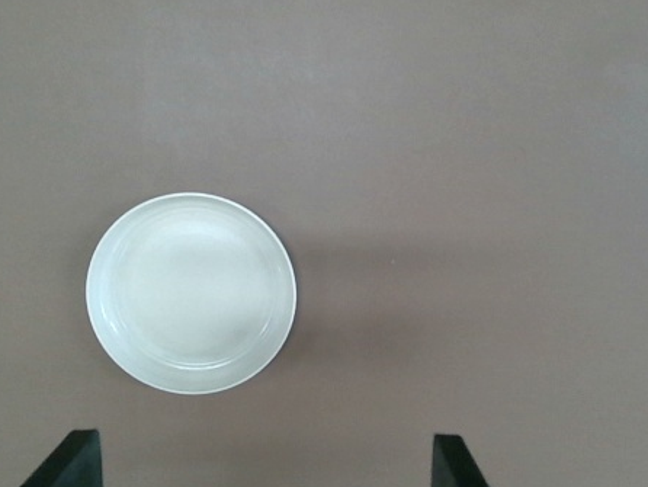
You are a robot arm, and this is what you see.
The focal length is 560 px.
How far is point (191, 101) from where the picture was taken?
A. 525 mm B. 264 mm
A. 525 mm
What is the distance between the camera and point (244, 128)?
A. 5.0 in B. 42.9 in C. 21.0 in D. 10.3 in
C. 21.0 in
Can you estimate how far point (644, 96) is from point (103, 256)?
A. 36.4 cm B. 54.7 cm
B. 54.7 cm
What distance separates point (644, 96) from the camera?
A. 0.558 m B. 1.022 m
A. 0.558 m
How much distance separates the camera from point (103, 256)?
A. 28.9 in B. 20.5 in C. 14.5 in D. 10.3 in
B. 20.5 in
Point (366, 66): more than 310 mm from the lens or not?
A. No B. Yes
B. Yes
